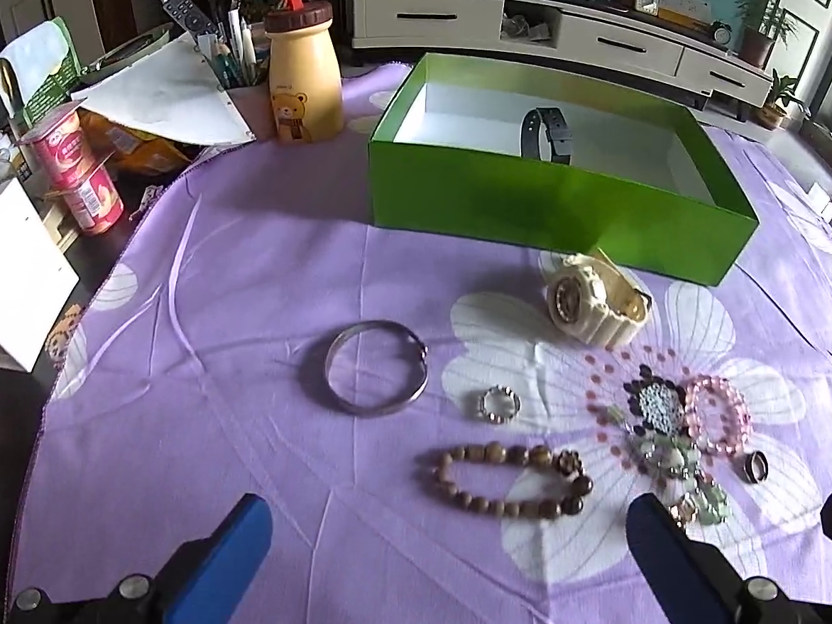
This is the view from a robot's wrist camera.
Could you tell me whether the cream plastic watch seen at [595, 304] would fit into a gap 3.7 cm wide?
1) No 2) Yes
1

So which is further, the cream plastic watch seen at [595, 304] or the black watch seen at [559, 135]?
1) the cream plastic watch 2) the black watch
2

Estimate the distance from the camera to the green cardboard box seen at [646, 189].
1) 24.1 cm 2) 16.0 cm
1

